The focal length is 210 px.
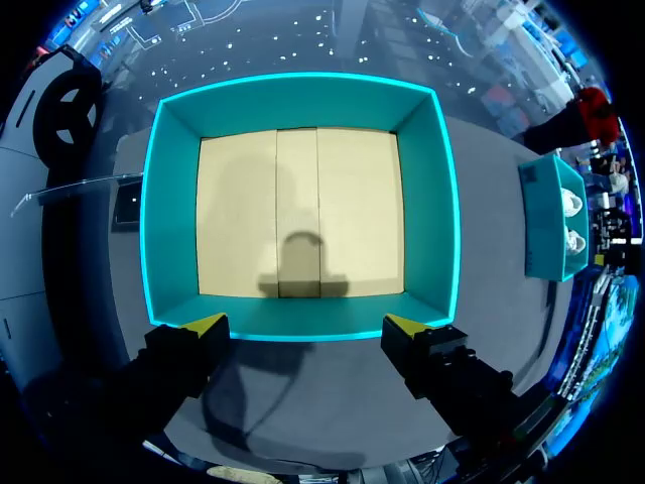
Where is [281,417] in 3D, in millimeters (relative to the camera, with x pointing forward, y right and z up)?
(338, -72, -379)

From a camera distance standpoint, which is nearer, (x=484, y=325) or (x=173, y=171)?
(x=173, y=171)

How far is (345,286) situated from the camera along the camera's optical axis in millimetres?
333

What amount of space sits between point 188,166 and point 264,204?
0.15 meters

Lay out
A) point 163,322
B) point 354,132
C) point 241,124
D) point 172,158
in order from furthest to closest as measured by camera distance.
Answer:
point 354,132 → point 241,124 → point 172,158 → point 163,322

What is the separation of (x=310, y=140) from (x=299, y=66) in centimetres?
19.3

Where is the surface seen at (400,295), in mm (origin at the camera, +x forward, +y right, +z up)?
(319, 138, -88)

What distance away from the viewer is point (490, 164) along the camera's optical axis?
0.35 metres

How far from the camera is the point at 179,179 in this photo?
26.9 cm

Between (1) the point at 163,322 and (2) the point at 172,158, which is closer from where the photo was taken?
(1) the point at 163,322

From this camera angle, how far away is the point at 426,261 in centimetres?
26.8

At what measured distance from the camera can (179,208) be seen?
0.28 m

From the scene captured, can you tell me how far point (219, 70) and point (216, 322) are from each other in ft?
1.65

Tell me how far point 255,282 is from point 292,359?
15.4cm

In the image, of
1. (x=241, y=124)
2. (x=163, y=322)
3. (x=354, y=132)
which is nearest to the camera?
(x=163, y=322)

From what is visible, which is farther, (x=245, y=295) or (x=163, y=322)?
(x=245, y=295)

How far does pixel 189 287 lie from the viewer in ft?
0.98

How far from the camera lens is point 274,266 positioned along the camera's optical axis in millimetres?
330

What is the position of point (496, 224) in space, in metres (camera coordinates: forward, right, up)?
(0.350, 0.406, 0.038)

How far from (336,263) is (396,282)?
0.361 ft

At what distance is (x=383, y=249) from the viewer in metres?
0.34

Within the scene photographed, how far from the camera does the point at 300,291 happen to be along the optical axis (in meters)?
0.33

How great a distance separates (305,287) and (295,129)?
263mm
